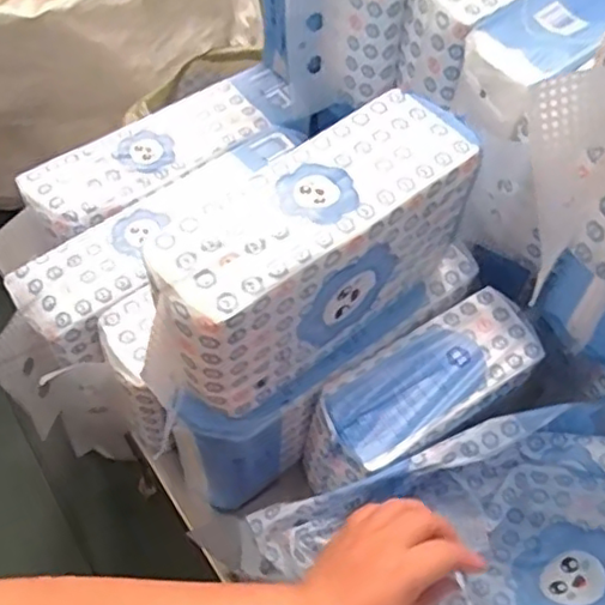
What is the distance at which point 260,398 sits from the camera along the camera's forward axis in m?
0.569

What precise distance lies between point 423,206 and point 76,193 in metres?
0.334

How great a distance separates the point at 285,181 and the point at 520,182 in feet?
0.737

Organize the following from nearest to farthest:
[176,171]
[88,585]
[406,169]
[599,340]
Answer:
1. [88,585]
2. [406,169]
3. [599,340]
4. [176,171]

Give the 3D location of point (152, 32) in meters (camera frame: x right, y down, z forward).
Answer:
(-0.296, -0.531, 1.481)

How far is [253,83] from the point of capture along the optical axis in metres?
0.771

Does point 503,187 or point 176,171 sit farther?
point 176,171

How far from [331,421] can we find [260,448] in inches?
2.64

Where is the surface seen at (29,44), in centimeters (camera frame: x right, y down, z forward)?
(-48.2, -45.2, 132.7)

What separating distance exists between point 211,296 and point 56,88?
114.6 cm

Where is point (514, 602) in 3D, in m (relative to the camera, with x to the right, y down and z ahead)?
(0.177, 0.250, 0.560)

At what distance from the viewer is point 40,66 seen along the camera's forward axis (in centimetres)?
138.2

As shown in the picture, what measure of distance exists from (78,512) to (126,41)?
909 mm

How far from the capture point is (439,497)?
610 millimetres

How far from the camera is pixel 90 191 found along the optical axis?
2.236ft

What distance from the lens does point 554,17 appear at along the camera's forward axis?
0.622m

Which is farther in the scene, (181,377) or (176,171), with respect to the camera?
(176,171)

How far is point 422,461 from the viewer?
22.07 inches

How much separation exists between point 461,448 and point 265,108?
1.354 feet

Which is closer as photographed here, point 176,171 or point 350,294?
point 350,294

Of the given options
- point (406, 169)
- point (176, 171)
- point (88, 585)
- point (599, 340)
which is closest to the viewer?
point (88, 585)

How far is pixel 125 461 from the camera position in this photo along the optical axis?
134.3cm

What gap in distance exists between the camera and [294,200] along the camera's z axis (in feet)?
1.635
